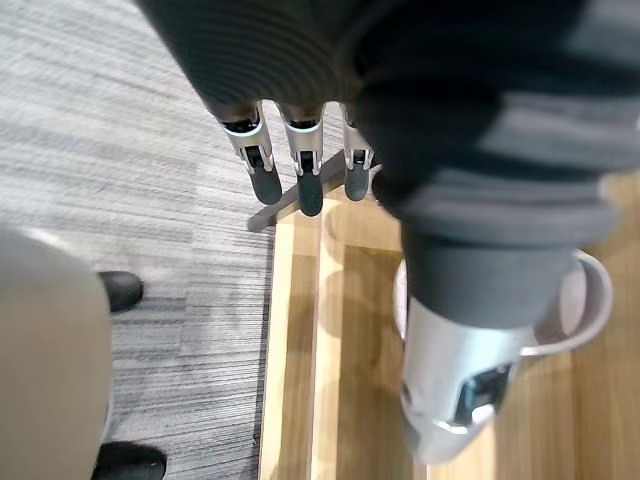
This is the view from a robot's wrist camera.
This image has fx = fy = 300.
How far from the camera would you say the spot at x=569, y=99 is (centimeters)? Number only.
Answer: 4.0
How far away from the viewer does the spot at x=461, y=326 sit (centimeters)? Number only.
Answer: 5.9
is the camera less than 3 centimetres away from the spot at x=562, y=206
Answer: No.
How far away from the viewer does the spot at x=139, y=173 sit (centimeters)? Number only.
Answer: 49.2
What's the distance to the spot at x=551, y=252 from the camera position (centimeters)? Number only.
Answer: 5.0
Quick check: how far is the spot at x=461, y=326 from the spot at x=569, y=99 (centimeters)? Number only.
Answer: 4.1
In this photo, does the spot at x=437, y=430 lie less than 5 centimetres from the point the shot was taken from?
Answer: No.
